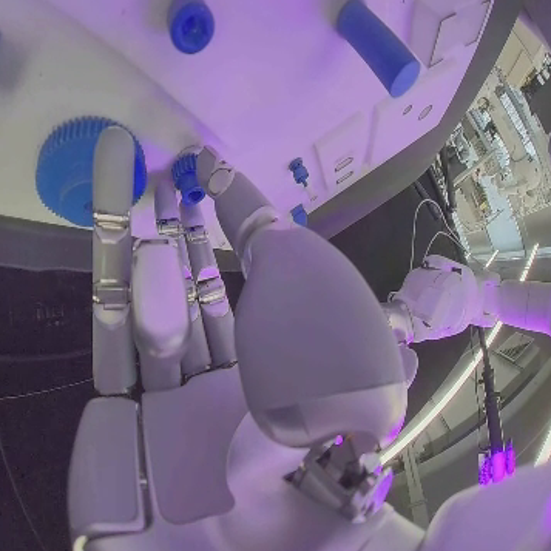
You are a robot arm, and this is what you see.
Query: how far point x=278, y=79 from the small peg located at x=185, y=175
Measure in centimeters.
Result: 6.8 cm.
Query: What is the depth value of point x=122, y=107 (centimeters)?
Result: 6.4 cm.
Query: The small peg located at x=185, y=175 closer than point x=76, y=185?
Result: No.
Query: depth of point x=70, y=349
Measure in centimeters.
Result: 41.7 cm.
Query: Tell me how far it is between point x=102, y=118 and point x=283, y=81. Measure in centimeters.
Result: 8.9 cm.
